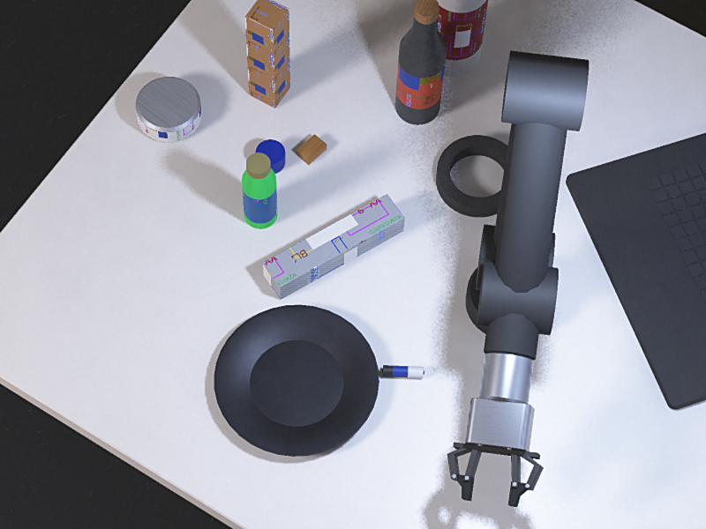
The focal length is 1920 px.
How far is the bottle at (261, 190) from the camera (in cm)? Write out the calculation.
Actual size ≈ 4.2 cm
Edges: (243, 190), (276, 190)
Size in the image = 276 - 243 = 33 px
Depth = focal length * actual size / size in the image = 1920 * 4.2 / 33 = 244.4 cm
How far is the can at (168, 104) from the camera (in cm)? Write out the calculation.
Actual size ≈ 8.8 cm
Edges: (168, 77), (168, 142)
Size in the image = 142 - 77 = 65 px
Depth = focal length * actual size / size in the image = 1920 * 8.8 / 65 = 259.9 cm
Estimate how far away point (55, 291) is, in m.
2.419
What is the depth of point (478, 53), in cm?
256.0
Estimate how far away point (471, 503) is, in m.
2.302
